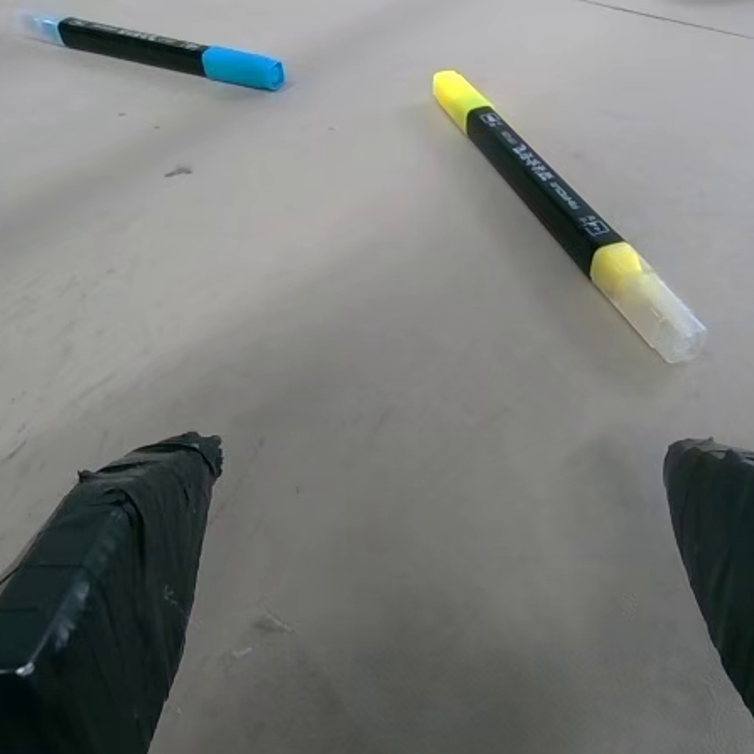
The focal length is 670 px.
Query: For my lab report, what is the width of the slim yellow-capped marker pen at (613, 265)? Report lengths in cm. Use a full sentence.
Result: The width across the slim yellow-capped marker pen at (613, 265) works out to 1.1 cm.
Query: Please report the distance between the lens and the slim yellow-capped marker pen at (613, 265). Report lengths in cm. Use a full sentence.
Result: As far as I can tell, the slim yellow-capped marker pen at (613, 265) is 15.5 cm from the camera.
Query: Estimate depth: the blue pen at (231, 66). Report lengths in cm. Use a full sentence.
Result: Along the camera's viewing axis, the blue pen at (231, 66) is 23.6 cm out.
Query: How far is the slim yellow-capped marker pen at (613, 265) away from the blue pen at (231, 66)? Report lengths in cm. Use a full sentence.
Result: From the slim yellow-capped marker pen at (613, 265) to the blue pen at (231, 66) it is 16.1 cm.
